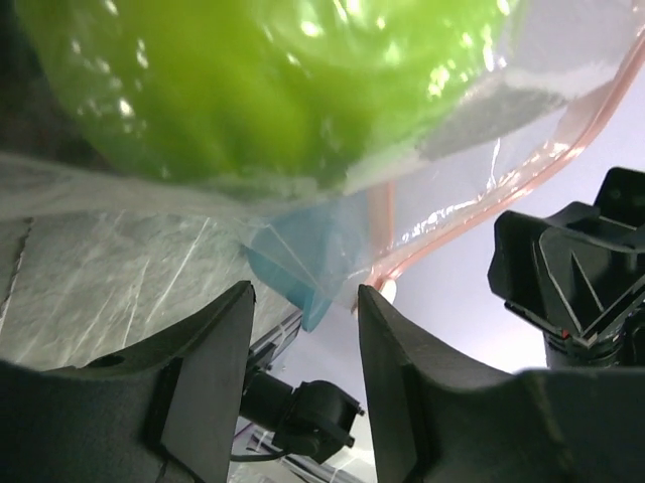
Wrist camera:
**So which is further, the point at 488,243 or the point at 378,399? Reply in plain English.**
The more distant is the point at 488,243.

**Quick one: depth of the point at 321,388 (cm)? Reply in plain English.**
The depth is 49.6cm.

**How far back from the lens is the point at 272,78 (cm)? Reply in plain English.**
Somewhere near 7.1cm.

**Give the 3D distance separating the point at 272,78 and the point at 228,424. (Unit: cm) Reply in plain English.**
That's roughly 9.2cm.

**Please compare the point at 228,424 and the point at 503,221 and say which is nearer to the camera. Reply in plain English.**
The point at 228,424 is nearer the lens.

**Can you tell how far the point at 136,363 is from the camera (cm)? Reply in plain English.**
The point at 136,363 sits about 7.2cm away.

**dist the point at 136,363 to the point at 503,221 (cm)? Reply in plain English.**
The distance is about 22.2cm.

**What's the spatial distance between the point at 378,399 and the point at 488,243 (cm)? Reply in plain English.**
Close to 69.5cm.

